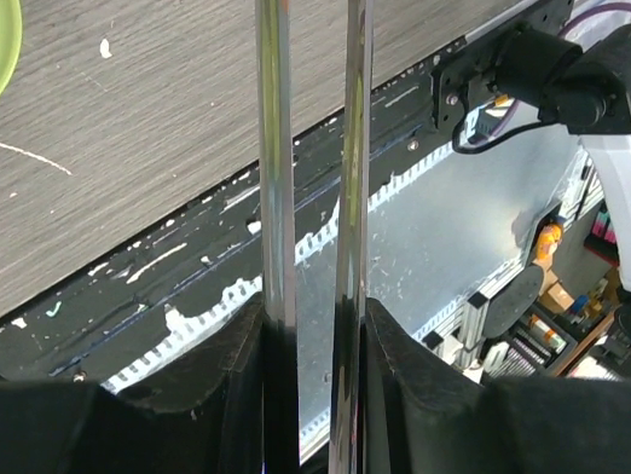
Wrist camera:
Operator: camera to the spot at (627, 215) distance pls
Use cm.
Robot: Roughly 44.4 cm from the viewpoint.
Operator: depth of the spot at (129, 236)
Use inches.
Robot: The spot at (129, 236) sits about 12.6 in away.
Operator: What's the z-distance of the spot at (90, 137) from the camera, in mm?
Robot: The camera is 266 mm from the spot at (90, 137).
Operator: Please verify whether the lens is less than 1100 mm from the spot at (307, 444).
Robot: Yes.
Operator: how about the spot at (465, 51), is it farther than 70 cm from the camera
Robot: No.
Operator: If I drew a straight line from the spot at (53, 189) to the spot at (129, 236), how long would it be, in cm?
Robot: 6.2 cm or so.
